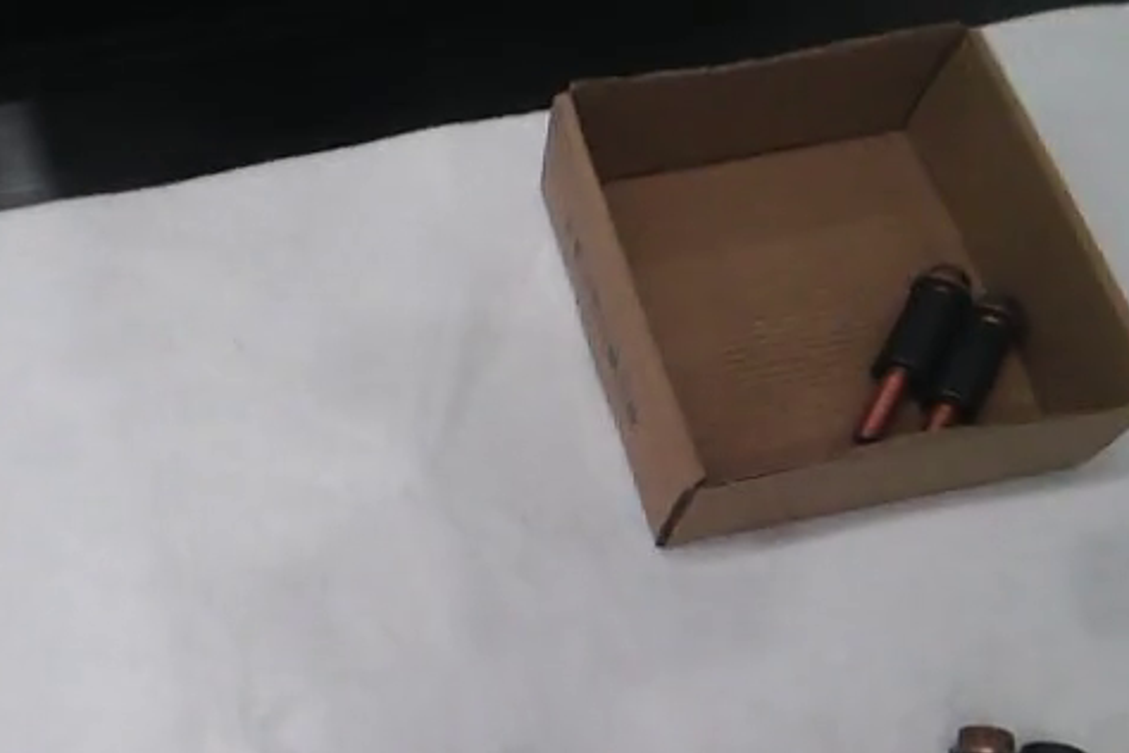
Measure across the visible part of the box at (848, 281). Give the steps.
Physical size ≈ 15.8 cm
Edges: (802, 54), (893, 502)
Size in the image = sqrt((893 - 802)^2 + (502 - 54)^2) = 457 px
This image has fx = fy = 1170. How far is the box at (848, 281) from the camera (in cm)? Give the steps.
Depth = focal length * physical size / size in the image = 1170 * 15.8 / 457 = 40.5 cm
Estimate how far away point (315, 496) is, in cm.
40.1
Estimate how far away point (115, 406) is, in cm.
41.4
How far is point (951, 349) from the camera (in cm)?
38.6
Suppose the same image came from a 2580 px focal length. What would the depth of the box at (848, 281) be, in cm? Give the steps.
Depth = focal length * physical size / size in the image = 2580 * 15.8 / 457 = 89.2 cm
